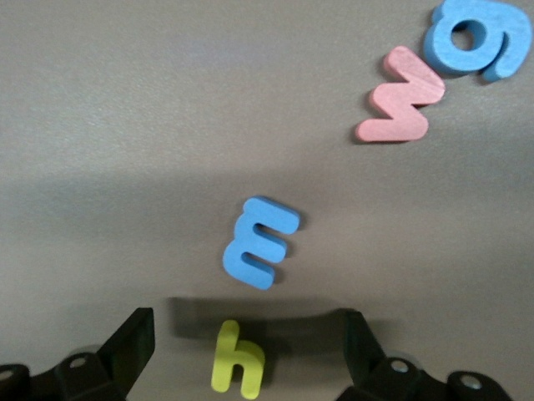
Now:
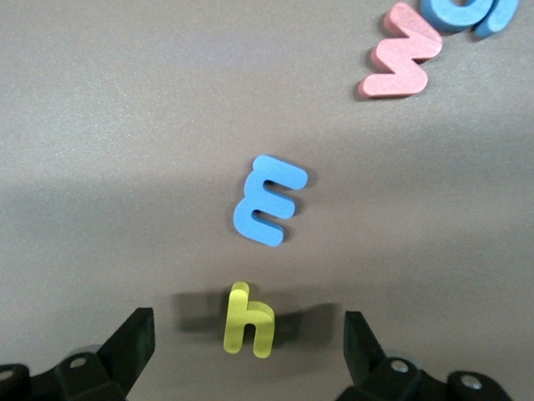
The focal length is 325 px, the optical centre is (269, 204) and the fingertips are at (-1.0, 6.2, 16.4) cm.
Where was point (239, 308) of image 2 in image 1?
[228, 348]
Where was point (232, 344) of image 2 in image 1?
[220, 383]
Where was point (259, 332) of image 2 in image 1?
[247, 373]
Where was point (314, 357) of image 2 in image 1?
out of view
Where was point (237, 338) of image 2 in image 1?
[225, 378]
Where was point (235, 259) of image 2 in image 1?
[225, 297]
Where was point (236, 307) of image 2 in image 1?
[224, 347]
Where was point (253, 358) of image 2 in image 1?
[241, 398]
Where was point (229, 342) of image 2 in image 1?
[216, 380]
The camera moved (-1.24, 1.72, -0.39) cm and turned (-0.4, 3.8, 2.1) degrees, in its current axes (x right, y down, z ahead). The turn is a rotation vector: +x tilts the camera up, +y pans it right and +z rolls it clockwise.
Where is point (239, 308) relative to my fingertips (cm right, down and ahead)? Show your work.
In image 1: (228, 348)
Lens distortion: small
Corrected for the turn = (228, 348) rotated by (0.4, -3.8, -2.1) degrees = (211, 349)
Disparity in y = 349 - 308 = 41 px
Pixels from centre = 349 - 204 = 145 px
Depth = (focal length * move down - pixels from centre * move ahead) / disparity = (325 * 1.72 - 145 * (-0.39)) / 41 = (559 - (-56.55)) / 41 = 615.55 / 41 = 15.0 cm
Right of the camera = (x - centre x) * depth / focal length = (239 - 269) * 15.0 / 325 = -1.4 cm
Down from the camera = (y - centre y) * depth / focal length = (308 - 204) * 15.0 / 325 = 4.8 cm
Offset = (right, down, depth) - fingertips = (-1.4, 4.8, 15.0) - (-1.0, 6.2, 16.4) = (-0.4, -1.4, -1.4) cm
Between the fingers? maybe
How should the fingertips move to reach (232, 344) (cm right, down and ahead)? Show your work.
In image 1: (220, 383)
Lens distortion: small
Corrected for the turn = (220, 383) rotated by (0.4, -3.8, -2.1) degrees = (205, 384)
Disparity in y = 384 - 344 = 40 px
Pixels from centre = 384 - 204 = 180 px
Depth = (focal length * move down - pixels from centre * move ahead) / disparity = (325 * 1.72 - 180 * (-0.39)) / 40 = (559 - (-70.2)) / 40 = 629.2 / 40 = 15.7 cm
Right of the camera = (x - centre x) * depth / focal length = (232 - 269) * 15.7 / 325 = -1.8 cm
Down from the camera = (y - centre y) * depth / focal length = (344 - 204) * 15.7 / 325 = 6.8 cm
Offset = (right, down, depth) - fingertips = (-1.8, 6.8, 15.7) - (-1.0, 6.2, 16.4) = (-0.8, 0.6, -0.7) cm
Between the fingers? yes
